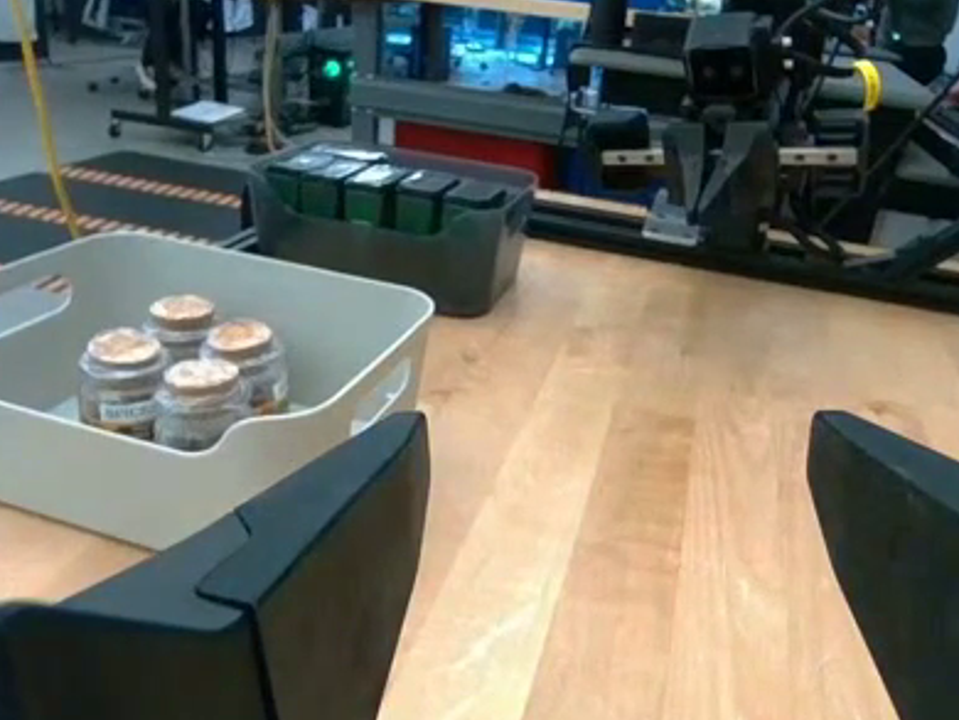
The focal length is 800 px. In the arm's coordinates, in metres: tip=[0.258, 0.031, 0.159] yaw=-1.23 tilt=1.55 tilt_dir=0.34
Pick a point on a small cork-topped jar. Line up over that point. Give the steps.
Small cork-topped jar: pixel (202, 399)
Where the gripper would land: below the picture
Offset right in the picture ≈ -0.140 m
Offset up in the picture ≈ 0.201 m
Picture right, in the arm's axes = (cos(yaw), sin(yaw)) = (cos(-1.23), sin(-1.23)) = (0.334, -0.942)
Picture up, in the arm's axes = (-sin(yaw), cos(yaw)) = (0.942, 0.334)
Move = offset right · picture right + offset up · picture up = -0.140 · (0.334, -0.942) + 0.201 · (0.942, 0.334) = (0.143, 0.199) m
Goal = tip + move = (0.258, 0.031) + (0.143, 0.199) = (0.401, 0.230) m
Length of the move = √(0.143² + 0.199²) = 0.245 m
Already lined up (within 0.02 m)? 0.245 ≥ 0.02, so no
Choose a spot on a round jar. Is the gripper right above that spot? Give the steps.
Round jar: pixel (242, 340)
Where the gripper would land: below the picture
Offset right in the picture ≈ -0.139 m
Offset up in the picture ≈ 0.246 m
Picture right, in the arm's axes = (cos(yaw), sin(yaw)) = (cos(-1.23), sin(-1.23)) = (0.334, -0.942)
Picture up, in the arm's axes = (-sin(yaw), cos(yaw)) = (0.942, 0.334)
Move = offset right · picture right + offset up · picture up = -0.139 · (0.334, -0.942) + 0.246 · (0.942, 0.334) = (0.185, 0.213) m
Goal = tip + move = (0.258, 0.031) + (0.185, 0.213) = (0.443, 0.244) m
Length of the move = √(0.185² + 0.213²) = 0.282 m
Lined up (within 0.02 m)? 0.282 ≥ 0.02, so no
